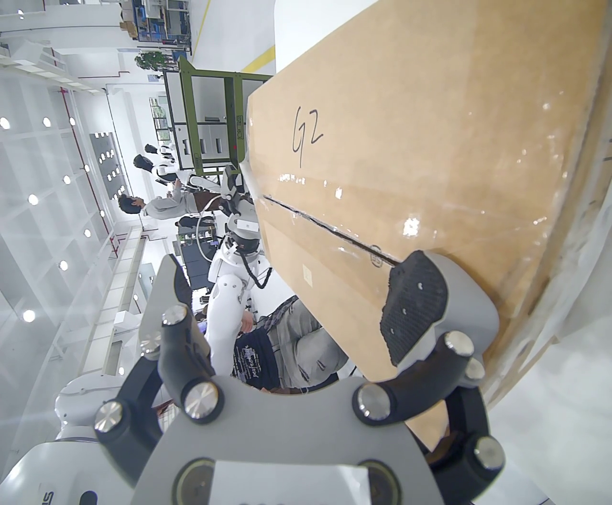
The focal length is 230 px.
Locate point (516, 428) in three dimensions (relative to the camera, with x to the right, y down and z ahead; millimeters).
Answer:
(247, 207, 225)

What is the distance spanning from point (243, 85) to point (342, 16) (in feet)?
4.754

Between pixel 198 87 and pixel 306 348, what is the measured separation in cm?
170.5

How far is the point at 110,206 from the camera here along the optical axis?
631.1cm

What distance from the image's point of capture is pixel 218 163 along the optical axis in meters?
1.919

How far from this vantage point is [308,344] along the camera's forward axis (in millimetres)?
979

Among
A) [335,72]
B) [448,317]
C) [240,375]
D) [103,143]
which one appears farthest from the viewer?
[103,143]

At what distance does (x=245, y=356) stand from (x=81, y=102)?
8.379 m

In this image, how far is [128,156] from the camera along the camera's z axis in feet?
19.456

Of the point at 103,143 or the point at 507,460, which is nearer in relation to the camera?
the point at 507,460

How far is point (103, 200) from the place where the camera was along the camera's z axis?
6.228 meters

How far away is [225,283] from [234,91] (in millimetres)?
1432

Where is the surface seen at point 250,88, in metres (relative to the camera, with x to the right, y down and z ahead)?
(-0.334, -1.091, 1.549)

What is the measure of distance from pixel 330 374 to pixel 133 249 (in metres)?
7.527

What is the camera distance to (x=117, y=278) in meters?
6.439

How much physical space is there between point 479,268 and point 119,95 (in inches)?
316.52

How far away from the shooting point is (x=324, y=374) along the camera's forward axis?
0.949m

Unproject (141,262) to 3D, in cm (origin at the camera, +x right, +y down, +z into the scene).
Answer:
(-461.3, 51.4, 661.3)

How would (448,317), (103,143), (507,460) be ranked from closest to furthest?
(448,317) < (507,460) < (103,143)

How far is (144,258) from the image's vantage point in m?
6.625

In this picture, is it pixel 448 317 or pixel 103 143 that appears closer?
pixel 448 317

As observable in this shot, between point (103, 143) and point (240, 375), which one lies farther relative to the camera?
point (103, 143)

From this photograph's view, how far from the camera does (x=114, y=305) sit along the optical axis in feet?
21.065
